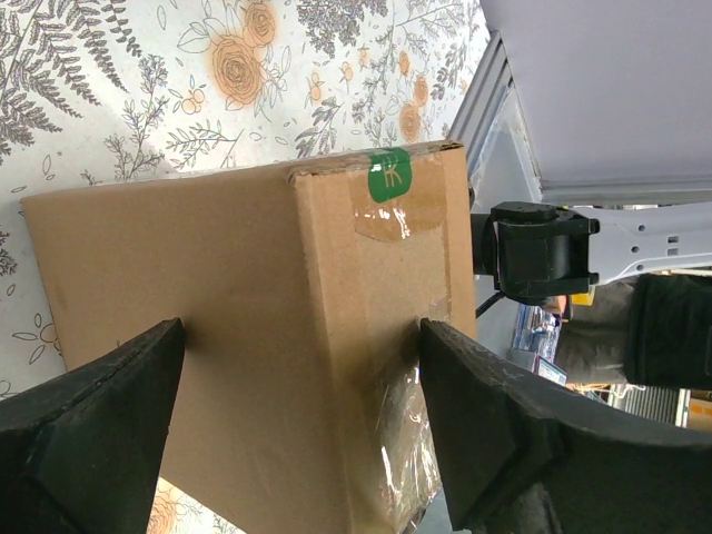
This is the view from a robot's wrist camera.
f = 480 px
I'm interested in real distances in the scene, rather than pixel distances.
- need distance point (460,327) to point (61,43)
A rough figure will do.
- Just about 9 inches.
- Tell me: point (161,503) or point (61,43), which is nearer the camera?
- Point (61,43) sits closer.
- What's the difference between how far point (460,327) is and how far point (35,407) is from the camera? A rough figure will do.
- Around 4 inches, I think.
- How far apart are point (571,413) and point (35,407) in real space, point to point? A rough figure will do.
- Roughly 3 inches in a straight line.
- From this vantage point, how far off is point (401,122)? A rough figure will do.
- It's 19 inches away.
